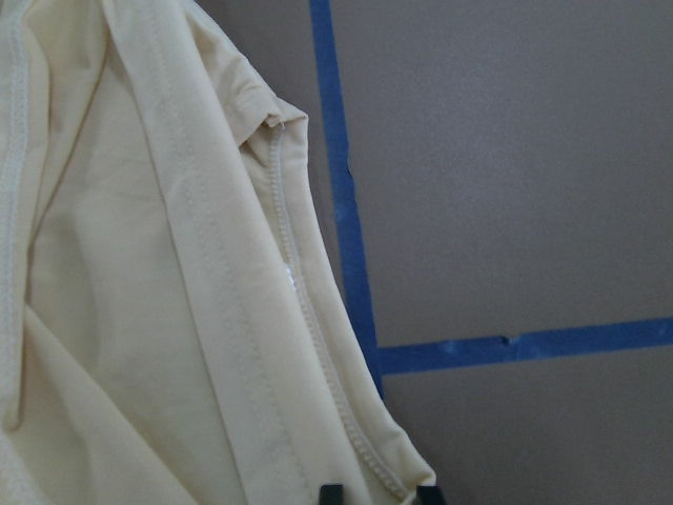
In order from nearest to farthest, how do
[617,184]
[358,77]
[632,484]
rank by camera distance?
[632,484] < [617,184] < [358,77]

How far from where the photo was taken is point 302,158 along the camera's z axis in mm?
207

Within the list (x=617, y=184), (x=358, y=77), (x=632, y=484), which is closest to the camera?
(x=632, y=484)

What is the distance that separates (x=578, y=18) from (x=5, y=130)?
262 millimetres

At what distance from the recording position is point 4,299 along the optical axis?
0.590 ft

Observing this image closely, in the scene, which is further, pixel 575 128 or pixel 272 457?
pixel 575 128

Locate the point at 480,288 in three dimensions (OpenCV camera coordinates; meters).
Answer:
(0.054, 0.014, 0.185)

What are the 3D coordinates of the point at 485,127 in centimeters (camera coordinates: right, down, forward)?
(6.4, -5.3, 21.1)

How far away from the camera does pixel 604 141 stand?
205 mm

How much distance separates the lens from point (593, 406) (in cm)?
16.8

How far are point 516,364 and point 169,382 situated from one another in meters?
0.125

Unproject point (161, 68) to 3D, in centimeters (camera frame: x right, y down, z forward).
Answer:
(-7.5, -7.8, 20.8)

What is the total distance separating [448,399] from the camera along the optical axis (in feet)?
0.562

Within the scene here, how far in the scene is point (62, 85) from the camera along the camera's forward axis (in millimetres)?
221

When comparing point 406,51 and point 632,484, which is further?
point 406,51

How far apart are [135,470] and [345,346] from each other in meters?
0.083

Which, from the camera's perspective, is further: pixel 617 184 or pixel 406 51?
pixel 406 51

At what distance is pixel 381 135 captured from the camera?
21.2 centimetres

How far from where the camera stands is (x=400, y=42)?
0.230 m

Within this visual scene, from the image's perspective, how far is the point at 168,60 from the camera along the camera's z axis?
0.680 ft

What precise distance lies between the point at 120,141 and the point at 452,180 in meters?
0.144

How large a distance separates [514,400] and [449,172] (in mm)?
93

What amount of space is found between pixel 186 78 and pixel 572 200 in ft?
0.546
